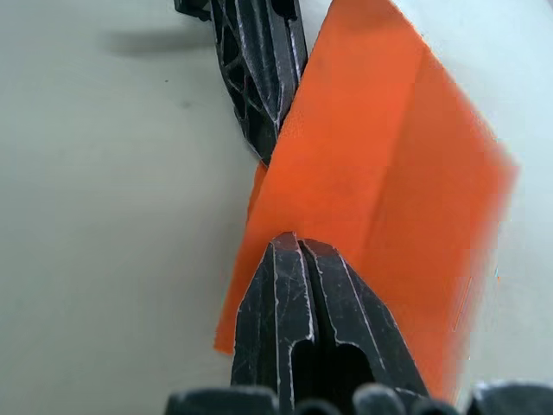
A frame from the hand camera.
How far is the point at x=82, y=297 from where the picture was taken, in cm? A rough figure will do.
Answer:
9 cm
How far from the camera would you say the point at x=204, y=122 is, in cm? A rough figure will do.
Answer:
13 cm
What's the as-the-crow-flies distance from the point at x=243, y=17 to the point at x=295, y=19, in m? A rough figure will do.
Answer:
0.02 m
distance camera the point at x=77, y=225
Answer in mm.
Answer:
99 mm
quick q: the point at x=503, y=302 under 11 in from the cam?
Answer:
Yep
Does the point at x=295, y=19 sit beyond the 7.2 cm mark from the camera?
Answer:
Yep
